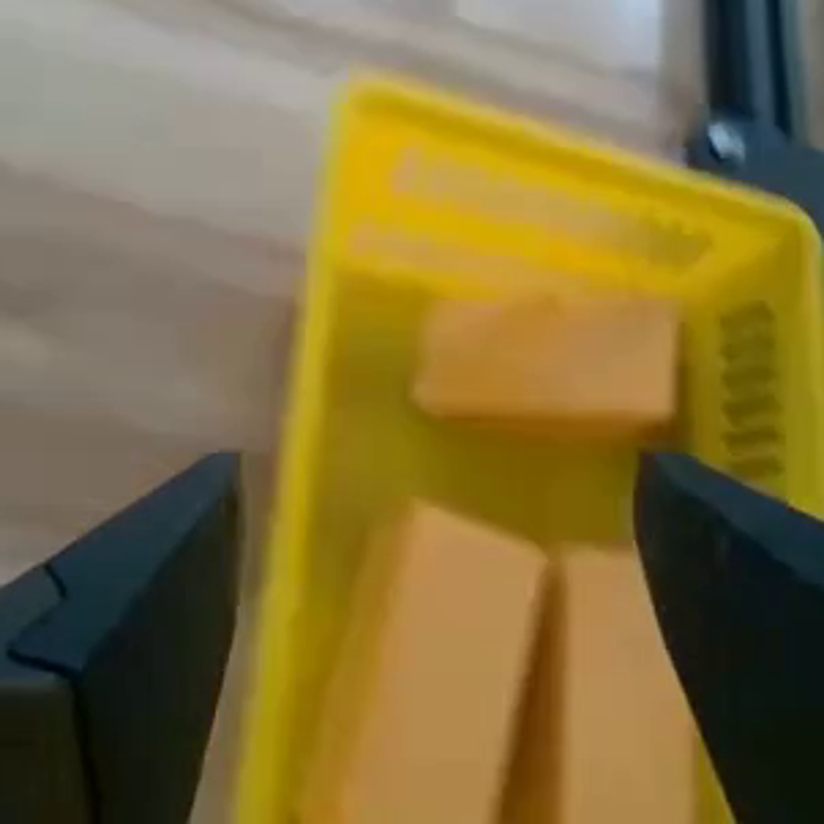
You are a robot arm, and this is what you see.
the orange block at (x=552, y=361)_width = 3 centimetres
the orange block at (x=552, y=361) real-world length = 6 centimetres
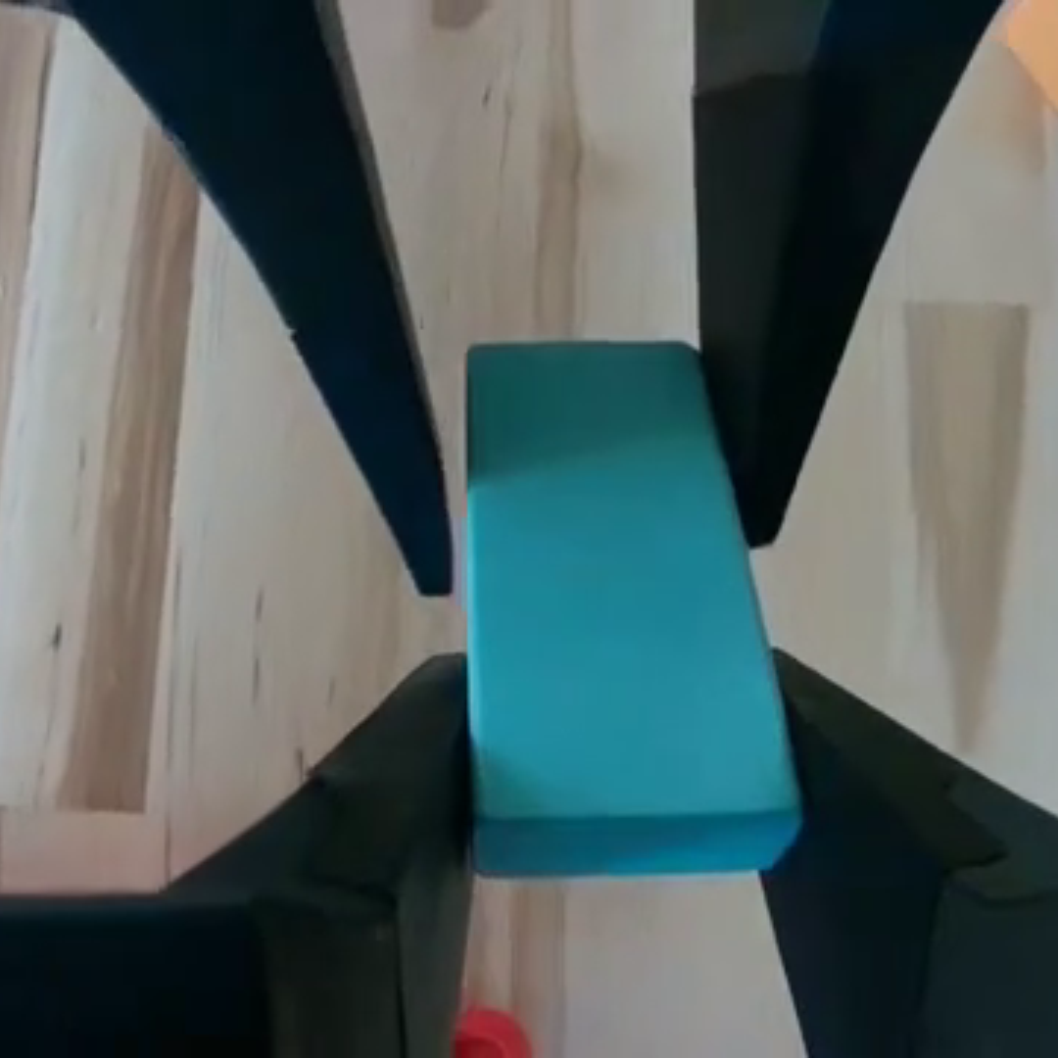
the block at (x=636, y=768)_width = 3 centimetres
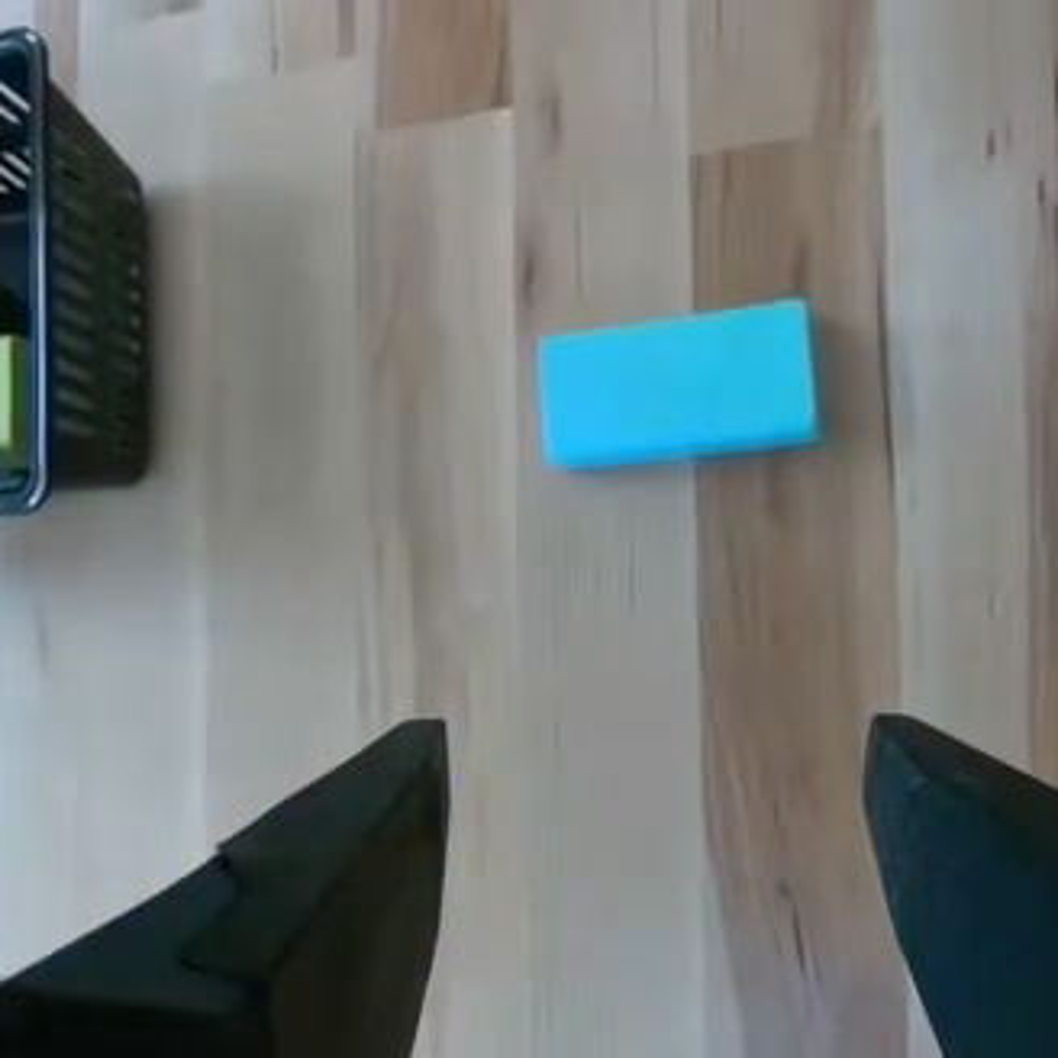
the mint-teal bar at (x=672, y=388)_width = 3 centimetres
